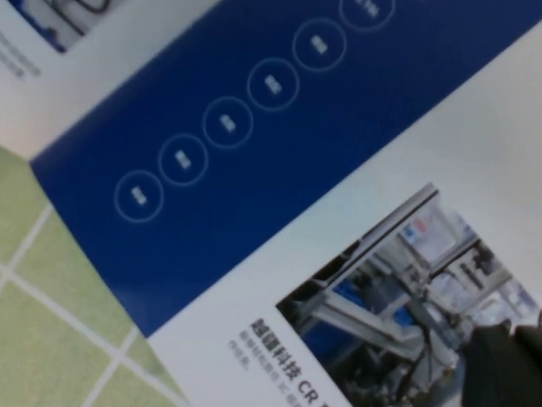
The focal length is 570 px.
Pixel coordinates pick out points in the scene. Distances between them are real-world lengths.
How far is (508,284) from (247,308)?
0.255 feet

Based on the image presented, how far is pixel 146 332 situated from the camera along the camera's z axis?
18.3 cm

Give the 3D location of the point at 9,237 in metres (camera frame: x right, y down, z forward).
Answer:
(-0.089, 0.012, 0.198)

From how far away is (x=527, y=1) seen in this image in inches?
6.76

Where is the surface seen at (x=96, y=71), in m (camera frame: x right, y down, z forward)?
(-0.057, -0.044, 0.193)

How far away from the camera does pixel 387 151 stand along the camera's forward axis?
17.4cm

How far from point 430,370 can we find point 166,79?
0.12 meters

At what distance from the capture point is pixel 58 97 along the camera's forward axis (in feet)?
0.64

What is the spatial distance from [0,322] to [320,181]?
0.12 m

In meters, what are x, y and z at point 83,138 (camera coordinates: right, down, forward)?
(-0.062, -0.021, 0.193)

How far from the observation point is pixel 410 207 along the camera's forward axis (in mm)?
172

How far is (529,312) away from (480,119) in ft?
0.19

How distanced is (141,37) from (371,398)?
0.14m

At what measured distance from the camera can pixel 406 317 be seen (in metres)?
0.17

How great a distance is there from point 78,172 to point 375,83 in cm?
10.0

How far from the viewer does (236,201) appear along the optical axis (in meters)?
0.18

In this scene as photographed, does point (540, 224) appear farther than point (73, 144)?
No

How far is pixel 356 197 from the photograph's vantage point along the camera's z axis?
17.5 cm

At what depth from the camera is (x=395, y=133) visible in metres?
0.17
